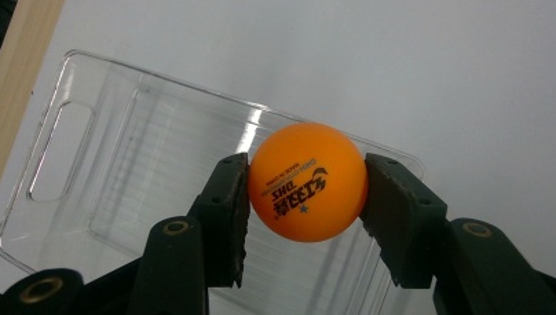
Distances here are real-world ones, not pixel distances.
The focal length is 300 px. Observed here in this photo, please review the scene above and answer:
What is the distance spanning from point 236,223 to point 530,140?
9.85 inches

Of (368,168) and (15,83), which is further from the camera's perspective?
(15,83)

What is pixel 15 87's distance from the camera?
0.342 m

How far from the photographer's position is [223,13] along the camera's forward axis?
0.930 feet

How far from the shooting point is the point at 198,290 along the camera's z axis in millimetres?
48

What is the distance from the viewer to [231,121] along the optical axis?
0.270 metres

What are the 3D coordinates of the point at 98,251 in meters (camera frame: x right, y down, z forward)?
(-0.176, 0.092, 0.292)

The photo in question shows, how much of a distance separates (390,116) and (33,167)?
364mm

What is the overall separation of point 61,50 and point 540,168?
459mm

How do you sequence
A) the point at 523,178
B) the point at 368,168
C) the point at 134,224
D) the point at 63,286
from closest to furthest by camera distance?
the point at 63,286, the point at 368,168, the point at 523,178, the point at 134,224

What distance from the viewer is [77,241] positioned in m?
0.299

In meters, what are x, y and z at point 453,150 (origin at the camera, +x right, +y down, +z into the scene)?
(0.137, -0.005, 0.231)

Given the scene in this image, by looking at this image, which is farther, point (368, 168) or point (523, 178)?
point (523, 178)

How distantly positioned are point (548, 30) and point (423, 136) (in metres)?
0.120

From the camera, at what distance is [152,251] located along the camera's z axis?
0.188ft

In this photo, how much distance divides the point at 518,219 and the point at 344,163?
21.6cm

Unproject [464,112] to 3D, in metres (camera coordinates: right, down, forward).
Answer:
(0.146, -0.036, 0.232)

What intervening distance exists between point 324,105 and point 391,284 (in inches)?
6.07

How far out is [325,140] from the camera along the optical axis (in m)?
0.084

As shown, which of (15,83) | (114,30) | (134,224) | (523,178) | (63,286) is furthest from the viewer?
(15,83)

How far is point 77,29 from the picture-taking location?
320mm

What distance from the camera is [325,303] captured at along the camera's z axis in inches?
9.50

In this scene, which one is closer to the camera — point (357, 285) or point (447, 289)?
point (447, 289)
